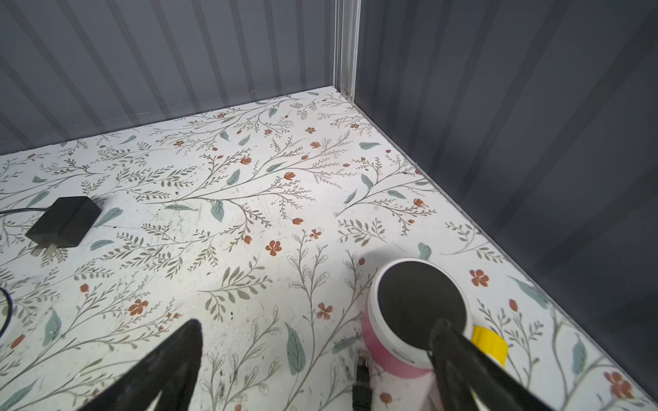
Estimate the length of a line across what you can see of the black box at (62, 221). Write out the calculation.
Actual span ≈ 4.6 cm
Opposite edges: (48, 209), (81, 238)
Span in the image = √((81 − 48)² + (238 − 209)²) = 44 px
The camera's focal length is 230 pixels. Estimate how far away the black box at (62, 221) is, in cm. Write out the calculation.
Distance = focal length × actual span ÷ span in the image = 230 × 4.6 ÷ 44 = 24.0 cm
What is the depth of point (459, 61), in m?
0.260
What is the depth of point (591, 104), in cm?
17.3
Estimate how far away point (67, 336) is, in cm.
19.2
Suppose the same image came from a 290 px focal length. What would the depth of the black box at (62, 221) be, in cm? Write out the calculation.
Distance = focal length × actual span ÷ span in the image = 290 × 4.6 ÷ 44 = 30.3 cm
